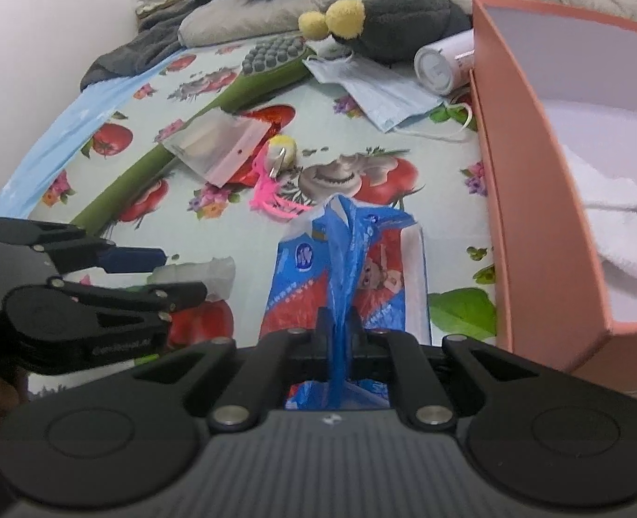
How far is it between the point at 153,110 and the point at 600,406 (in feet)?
1.950

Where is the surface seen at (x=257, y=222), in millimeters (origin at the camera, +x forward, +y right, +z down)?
(283, -50, -29)

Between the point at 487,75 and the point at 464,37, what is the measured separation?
0.469 ft

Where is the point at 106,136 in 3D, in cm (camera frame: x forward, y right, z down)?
(41.8, -31.5, -17.2)

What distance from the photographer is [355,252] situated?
0.156 meters

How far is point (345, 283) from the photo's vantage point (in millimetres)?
147

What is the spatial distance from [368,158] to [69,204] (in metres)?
0.360

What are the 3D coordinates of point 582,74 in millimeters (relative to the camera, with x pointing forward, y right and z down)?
(257, 288, -196)

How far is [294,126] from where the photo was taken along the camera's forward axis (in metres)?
0.356

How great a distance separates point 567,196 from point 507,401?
69 mm

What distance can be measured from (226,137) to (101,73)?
0.758 m

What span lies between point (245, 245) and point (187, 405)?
0.210 m

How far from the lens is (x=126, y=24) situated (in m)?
1.330

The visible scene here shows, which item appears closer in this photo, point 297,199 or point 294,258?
point 294,258

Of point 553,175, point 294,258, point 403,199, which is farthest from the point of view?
point 403,199

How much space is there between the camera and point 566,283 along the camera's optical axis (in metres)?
0.088

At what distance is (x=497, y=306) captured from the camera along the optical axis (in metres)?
0.186

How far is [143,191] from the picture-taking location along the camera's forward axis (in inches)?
13.83

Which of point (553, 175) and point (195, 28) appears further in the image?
point (195, 28)

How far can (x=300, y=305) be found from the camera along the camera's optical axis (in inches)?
8.02

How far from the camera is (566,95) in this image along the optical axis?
11.20 inches

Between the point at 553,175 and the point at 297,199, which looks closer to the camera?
the point at 553,175

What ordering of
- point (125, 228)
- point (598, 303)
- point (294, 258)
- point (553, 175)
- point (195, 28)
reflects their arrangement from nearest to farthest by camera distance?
point (598, 303) < point (553, 175) < point (294, 258) < point (125, 228) < point (195, 28)
